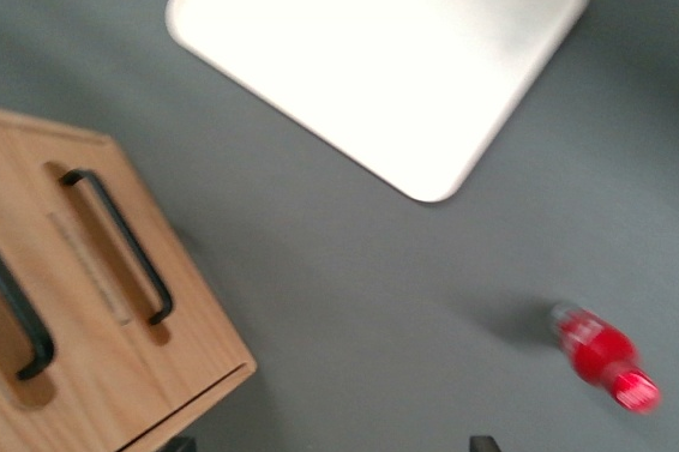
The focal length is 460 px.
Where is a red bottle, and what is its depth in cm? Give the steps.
Location: (604, 356)
Edges: (588, 381), (622, 333)
Apparent size = √((622 - 588)² + (381 - 333)²) = 59 px
Physical size ≈ 5.2 cm
Depth = focal length × physical size / apparent size = 460 × 5.2 / 59 = 40.5 cm
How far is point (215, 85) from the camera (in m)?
0.528
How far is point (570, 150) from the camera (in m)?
0.465
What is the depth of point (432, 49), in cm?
47.1
